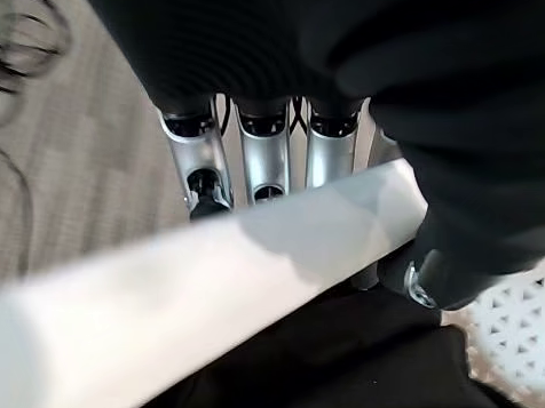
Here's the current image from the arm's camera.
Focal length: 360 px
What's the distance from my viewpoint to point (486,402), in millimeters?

Roughly 151 mm from the viewpoint.

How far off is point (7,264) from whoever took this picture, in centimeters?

About 57.5 cm.

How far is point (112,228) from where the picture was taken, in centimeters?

Its depth is about 68.0 cm.

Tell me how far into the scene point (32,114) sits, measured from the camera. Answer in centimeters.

About 69.9 cm.

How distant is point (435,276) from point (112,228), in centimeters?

Estimated: 67.7 cm.

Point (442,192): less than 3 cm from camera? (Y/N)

N

